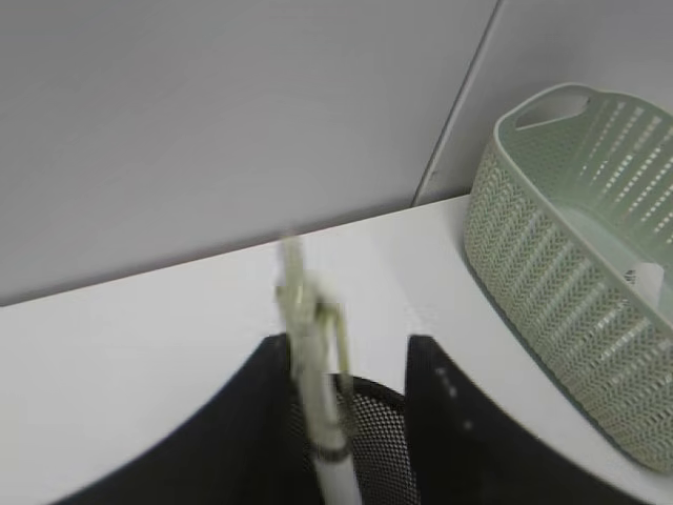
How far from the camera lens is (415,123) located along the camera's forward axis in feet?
1.03

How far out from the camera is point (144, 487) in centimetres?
6.4

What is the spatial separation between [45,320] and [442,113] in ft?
0.81

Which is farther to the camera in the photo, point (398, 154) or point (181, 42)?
point (398, 154)

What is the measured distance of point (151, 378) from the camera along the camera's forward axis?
0.831 feet

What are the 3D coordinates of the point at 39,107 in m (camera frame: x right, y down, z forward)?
(-0.115, -0.049, 0.202)

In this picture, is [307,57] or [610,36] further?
[610,36]

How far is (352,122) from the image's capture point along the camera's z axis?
0.29m

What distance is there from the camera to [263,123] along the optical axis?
0.851 ft

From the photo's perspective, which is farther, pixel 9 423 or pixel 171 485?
pixel 9 423

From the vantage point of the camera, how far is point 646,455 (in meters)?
0.26

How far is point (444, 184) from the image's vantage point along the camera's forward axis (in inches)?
14.83

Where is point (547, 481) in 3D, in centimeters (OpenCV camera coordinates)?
(2.6, 3.1, 6.5)

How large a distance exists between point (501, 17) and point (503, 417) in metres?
0.25

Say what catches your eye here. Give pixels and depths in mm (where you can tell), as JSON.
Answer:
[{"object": "holder", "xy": [384, 447], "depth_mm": 170}, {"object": "pale green pen", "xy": [305, 316]}]

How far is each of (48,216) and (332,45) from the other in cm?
15.4

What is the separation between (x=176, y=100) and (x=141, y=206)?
6.4 cm

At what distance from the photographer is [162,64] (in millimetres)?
211
